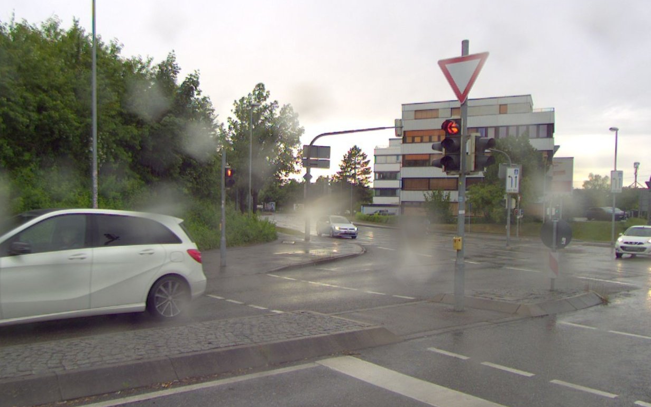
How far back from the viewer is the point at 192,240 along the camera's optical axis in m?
7.65

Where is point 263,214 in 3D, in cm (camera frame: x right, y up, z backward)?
(-302, -54, -2497)

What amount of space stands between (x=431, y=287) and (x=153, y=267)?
6.35 meters

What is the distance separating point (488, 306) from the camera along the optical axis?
8830 millimetres

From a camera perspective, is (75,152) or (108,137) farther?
(108,137)

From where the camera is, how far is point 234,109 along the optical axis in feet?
164

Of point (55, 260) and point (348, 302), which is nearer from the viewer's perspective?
point (55, 260)

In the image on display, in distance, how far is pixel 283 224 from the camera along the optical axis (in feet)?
125

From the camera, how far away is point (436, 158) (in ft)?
29.9

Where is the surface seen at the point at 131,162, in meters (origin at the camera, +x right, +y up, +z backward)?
(-8.35, 1.72, -21.67)

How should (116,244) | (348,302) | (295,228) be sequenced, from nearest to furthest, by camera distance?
1. (116,244)
2. (348,302)
3. (295,228)

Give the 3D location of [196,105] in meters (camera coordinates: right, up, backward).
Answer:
(-5.96, 4.31, -23.49)

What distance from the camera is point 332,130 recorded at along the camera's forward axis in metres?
29.9

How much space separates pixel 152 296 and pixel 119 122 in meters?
13.4

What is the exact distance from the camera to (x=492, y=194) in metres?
60.2

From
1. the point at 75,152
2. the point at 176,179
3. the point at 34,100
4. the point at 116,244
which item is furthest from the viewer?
the point at 176,179

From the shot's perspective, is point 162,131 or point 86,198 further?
point 162,131

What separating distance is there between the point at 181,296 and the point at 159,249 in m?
0.78

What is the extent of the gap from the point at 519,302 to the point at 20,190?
12.6 m

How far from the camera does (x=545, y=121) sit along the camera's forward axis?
226ft

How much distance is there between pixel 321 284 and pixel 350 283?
34.9 inches

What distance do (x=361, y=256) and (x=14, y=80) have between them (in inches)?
498

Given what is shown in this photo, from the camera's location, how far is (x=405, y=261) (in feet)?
57.3
